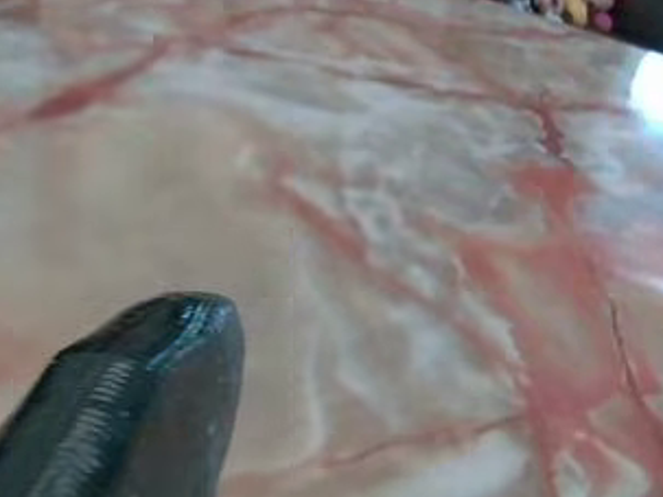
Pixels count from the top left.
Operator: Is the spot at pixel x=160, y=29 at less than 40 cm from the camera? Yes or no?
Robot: No.
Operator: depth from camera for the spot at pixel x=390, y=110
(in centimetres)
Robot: 47.9 cm.
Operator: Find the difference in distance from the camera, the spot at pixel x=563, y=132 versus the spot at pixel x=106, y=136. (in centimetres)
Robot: 13.2 cm.
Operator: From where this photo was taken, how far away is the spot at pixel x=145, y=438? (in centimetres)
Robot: 7.1 cm.
